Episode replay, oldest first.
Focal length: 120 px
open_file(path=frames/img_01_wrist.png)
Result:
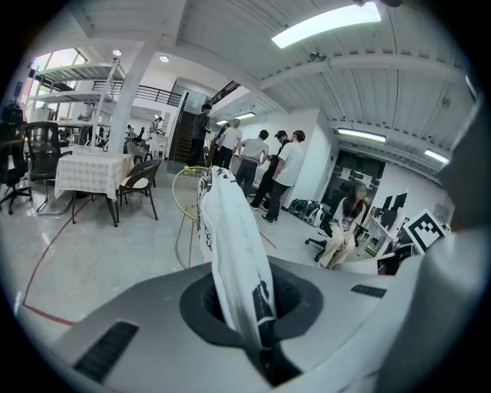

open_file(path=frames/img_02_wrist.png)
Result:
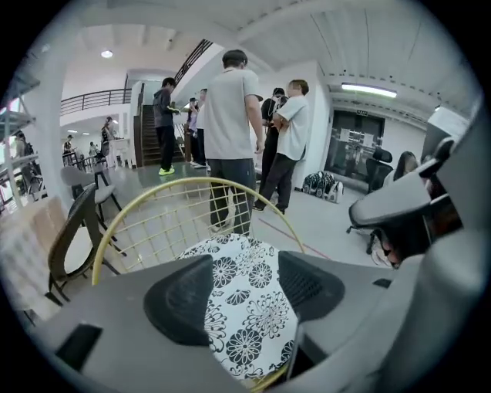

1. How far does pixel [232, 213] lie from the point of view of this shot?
about 4.8 ft
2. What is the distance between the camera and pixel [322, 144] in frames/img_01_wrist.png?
about 8.9 ft
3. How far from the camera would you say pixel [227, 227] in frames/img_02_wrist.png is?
about 4.0 ft
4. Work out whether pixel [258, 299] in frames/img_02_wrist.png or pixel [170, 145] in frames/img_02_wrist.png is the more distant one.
pixel [170, 145] in frames/img_02_wrist.png
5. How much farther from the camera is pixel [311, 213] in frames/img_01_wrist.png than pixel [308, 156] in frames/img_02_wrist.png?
1.4 ft
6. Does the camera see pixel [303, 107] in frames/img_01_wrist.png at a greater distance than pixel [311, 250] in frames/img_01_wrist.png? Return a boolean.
true
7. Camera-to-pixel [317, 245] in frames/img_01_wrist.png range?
about 5.3 ft
